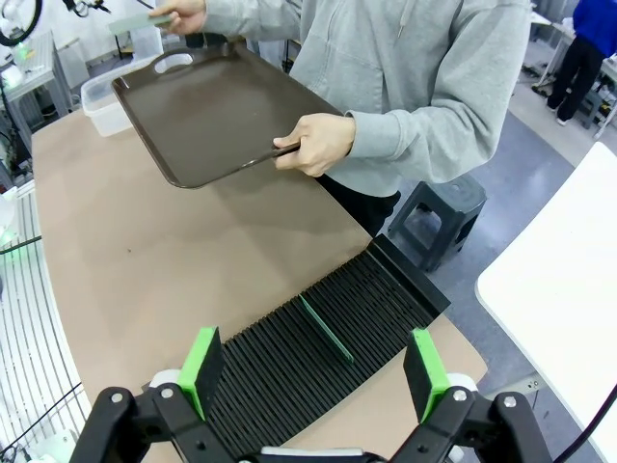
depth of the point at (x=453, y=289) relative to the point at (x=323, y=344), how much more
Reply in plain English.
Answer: About 41.3 inches further away.
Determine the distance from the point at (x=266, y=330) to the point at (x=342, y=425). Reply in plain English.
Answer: Somewhere around 7.4 inches.
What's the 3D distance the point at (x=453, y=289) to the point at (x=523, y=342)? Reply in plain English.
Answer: It's about 41.8 inches.
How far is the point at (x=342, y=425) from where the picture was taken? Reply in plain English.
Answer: The point at (x=342, y=425) sits about 17.9 inches away.
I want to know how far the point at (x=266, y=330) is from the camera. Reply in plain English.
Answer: I'd estimate 20.6 inches.
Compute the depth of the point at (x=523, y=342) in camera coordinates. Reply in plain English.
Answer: I'd estimate 21.7 inches.
